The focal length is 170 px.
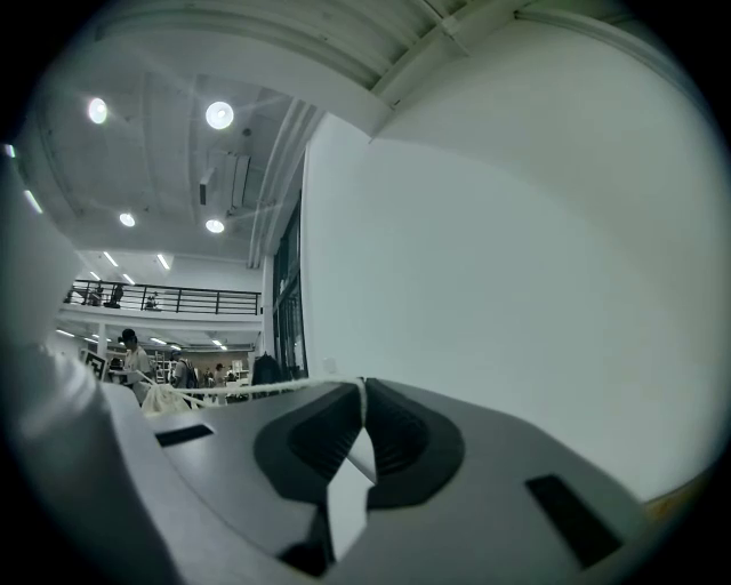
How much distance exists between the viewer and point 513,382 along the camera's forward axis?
30.4 cm

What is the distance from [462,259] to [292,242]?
14.425 ft

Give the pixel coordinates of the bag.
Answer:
[166,399]

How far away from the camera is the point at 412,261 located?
0.578 metres

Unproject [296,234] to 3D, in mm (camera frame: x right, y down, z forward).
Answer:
(-1738, -1422, 3825)

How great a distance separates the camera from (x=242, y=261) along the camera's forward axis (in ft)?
18.668

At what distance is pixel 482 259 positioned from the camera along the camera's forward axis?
0.395m

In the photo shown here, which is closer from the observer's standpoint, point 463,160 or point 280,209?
point 463,160

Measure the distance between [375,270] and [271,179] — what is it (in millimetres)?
4109

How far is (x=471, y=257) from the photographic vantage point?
41.9cm

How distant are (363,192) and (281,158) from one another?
133.89 inches

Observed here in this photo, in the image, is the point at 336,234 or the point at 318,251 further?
the point at 318,251

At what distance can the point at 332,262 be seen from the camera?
1.064 m

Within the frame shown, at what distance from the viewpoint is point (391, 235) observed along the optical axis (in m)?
0.667

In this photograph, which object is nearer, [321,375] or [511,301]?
[511,301]

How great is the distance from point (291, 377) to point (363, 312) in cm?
293.5

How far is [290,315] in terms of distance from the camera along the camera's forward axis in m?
3.127

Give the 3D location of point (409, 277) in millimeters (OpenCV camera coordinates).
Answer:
(143, -58, 585)
